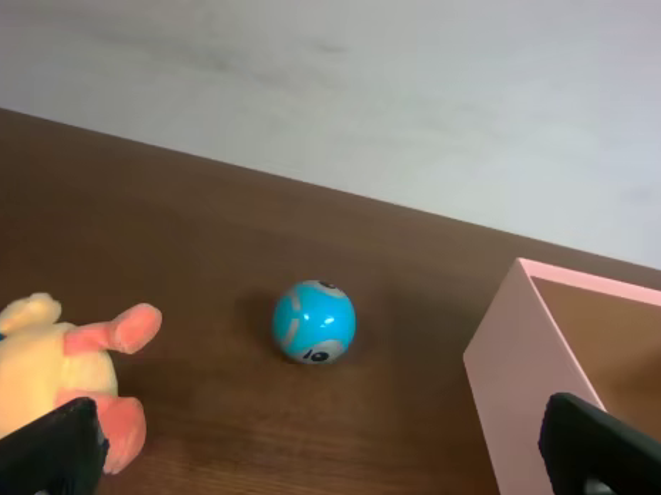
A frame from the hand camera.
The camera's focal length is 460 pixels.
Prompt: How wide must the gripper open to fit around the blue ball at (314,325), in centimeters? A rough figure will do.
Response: 6

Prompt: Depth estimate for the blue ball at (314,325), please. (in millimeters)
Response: 310

